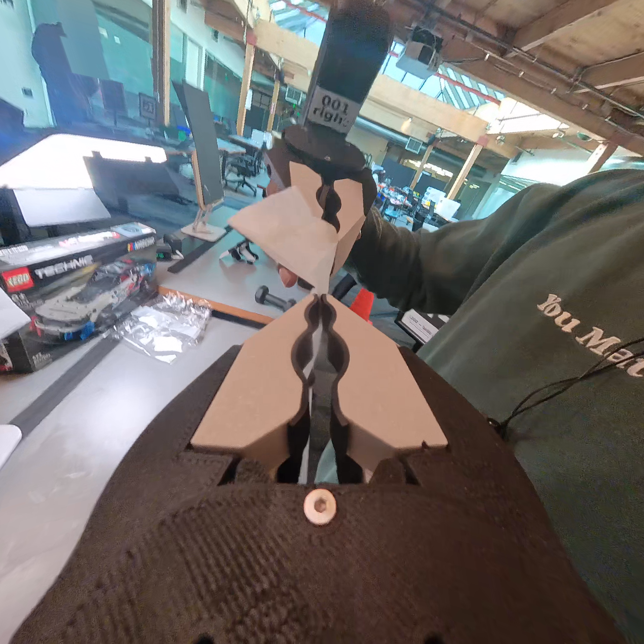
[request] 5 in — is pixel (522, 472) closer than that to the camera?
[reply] yes
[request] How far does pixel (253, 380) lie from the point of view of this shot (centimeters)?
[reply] 8.2 cm
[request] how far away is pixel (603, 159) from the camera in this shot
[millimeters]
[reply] 4721 mm
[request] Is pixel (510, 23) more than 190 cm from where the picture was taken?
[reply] yes
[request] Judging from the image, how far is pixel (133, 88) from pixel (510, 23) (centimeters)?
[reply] 595.1 cm
